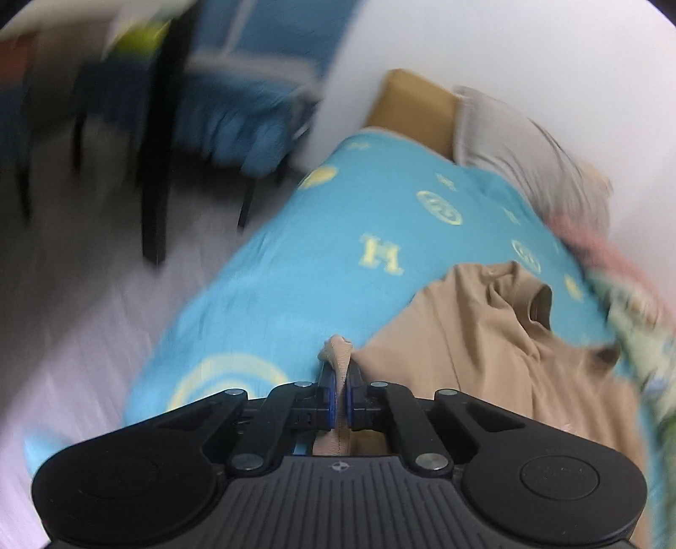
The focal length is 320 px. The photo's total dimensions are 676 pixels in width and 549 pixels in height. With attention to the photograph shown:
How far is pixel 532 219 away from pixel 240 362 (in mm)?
769

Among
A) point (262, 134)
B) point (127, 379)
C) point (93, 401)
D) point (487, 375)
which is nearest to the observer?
point (487, 375)

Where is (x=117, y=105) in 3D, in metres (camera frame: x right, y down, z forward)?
(-0.611, -0.512, 0.573)

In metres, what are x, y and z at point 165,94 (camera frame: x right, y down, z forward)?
(-0.283, -0.320, 0.369)

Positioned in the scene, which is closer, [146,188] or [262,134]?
[146,188]

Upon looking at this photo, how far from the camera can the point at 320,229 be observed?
0.303 meters

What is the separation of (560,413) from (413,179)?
1.364ft

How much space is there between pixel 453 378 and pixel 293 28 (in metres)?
1.077

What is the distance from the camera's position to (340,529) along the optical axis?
4.1 cm

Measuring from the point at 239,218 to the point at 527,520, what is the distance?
0.890 metres

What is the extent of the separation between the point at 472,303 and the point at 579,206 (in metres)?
0.831

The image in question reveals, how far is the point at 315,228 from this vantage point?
0.304m

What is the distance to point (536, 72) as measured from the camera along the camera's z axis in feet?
2.234

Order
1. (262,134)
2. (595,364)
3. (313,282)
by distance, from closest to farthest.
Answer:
(313,282), (595,364), (262,134)

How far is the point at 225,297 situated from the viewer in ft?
0.730

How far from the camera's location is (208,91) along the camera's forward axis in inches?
22.37

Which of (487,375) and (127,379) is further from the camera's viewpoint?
(127,379)

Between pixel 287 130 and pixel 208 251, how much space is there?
1.206 ft

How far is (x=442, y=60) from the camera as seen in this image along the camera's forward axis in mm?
753

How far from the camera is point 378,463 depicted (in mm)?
60

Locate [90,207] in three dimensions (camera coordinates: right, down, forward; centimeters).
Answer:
(-75.6, -25.7, 69.4)

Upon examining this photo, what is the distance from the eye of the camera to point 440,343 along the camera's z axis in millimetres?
216

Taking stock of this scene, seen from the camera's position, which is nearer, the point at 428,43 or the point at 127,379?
the point at 127,379
